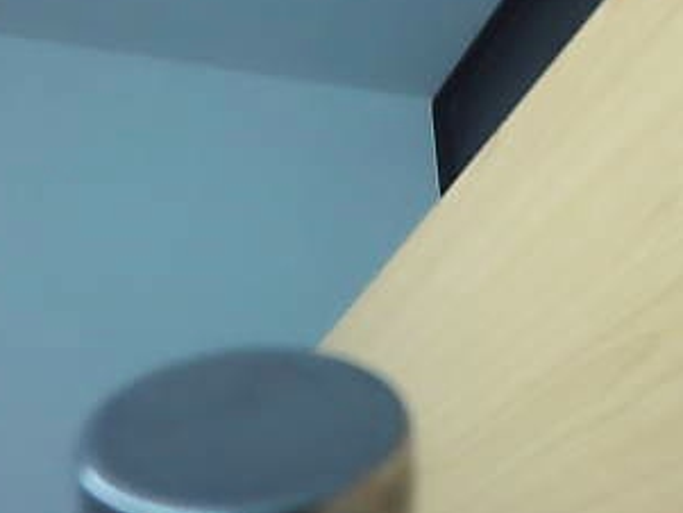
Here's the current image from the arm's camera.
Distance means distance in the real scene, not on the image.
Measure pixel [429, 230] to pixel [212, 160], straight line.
1.31 meters
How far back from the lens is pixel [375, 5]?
2.06 meters
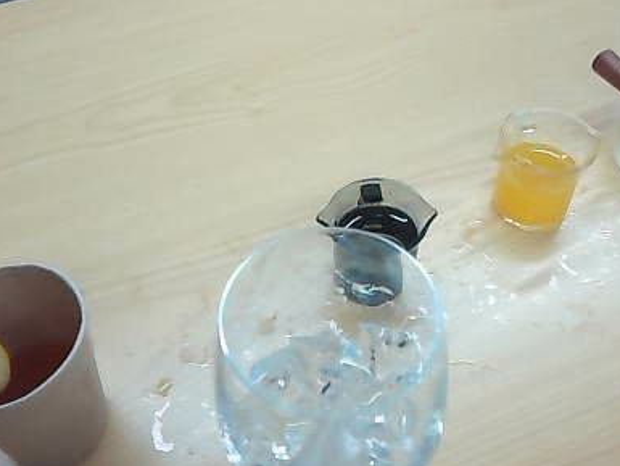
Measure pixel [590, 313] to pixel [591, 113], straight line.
0.19 meters
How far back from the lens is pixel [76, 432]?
0.37 meters
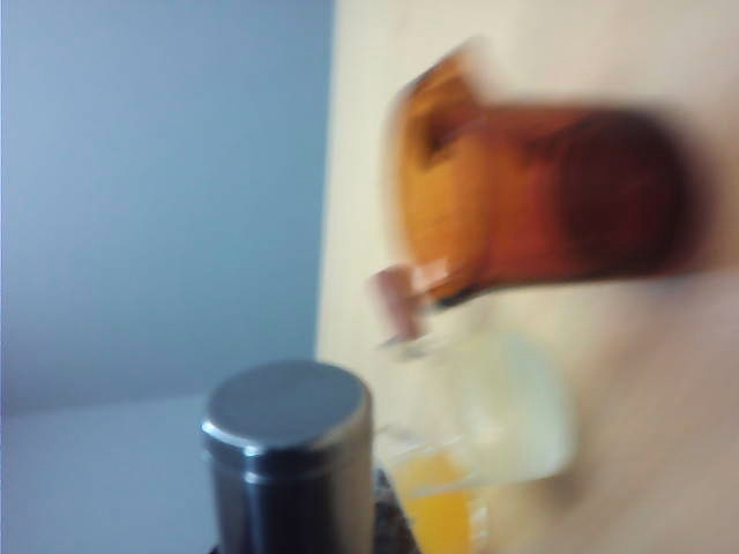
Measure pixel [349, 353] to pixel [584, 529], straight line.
0.39 meters
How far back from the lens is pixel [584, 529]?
0.18 meters
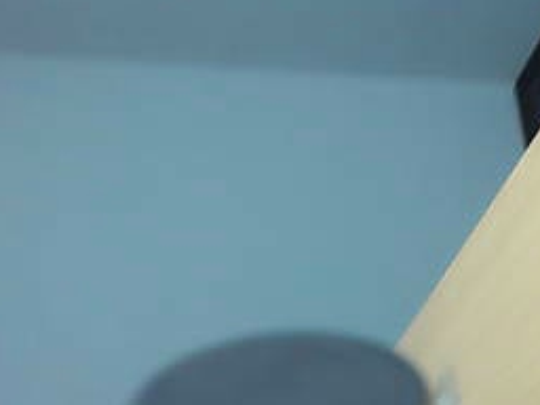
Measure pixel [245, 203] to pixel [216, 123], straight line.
0.20 meters
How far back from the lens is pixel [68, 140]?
1.98 meters
